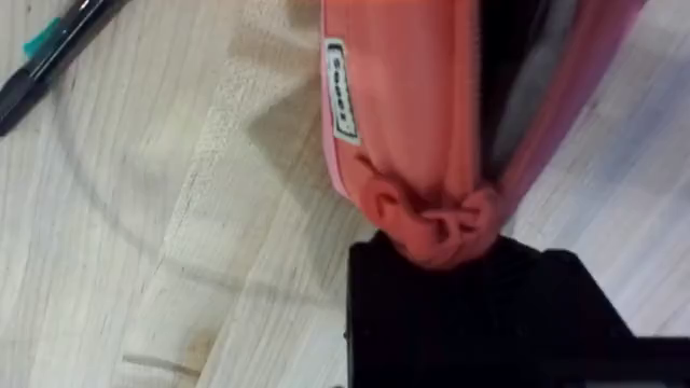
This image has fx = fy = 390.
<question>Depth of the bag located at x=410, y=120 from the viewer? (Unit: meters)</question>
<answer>about 0.123m</answer>
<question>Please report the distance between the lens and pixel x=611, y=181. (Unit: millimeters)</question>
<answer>about 205mm</answer>
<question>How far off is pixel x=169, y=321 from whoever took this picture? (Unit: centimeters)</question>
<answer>about 22.3cm</answer>
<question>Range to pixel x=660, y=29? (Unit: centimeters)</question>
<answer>about 17.7cm</answer>
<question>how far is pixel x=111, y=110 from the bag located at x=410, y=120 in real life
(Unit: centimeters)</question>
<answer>about 13.7cm</answer>
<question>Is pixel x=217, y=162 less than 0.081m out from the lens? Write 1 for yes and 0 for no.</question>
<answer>0</answer>
